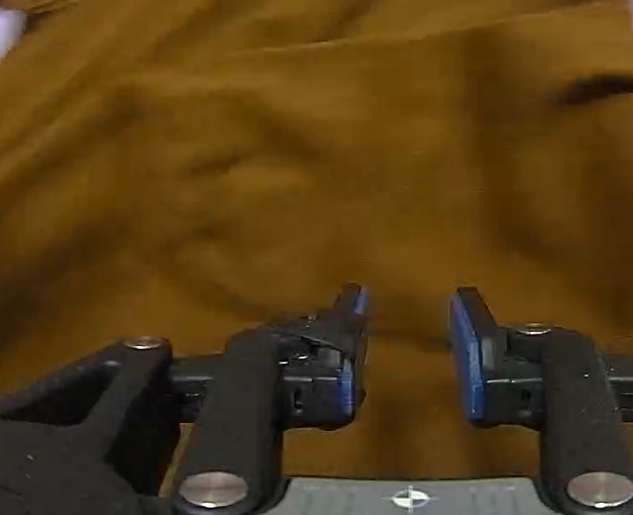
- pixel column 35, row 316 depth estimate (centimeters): 25.1
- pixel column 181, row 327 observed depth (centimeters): 23.7
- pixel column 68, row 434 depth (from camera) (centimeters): 7.0
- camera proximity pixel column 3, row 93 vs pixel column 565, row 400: pixel column 565, row 400
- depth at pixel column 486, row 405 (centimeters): 9.2
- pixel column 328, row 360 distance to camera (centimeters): 9.8
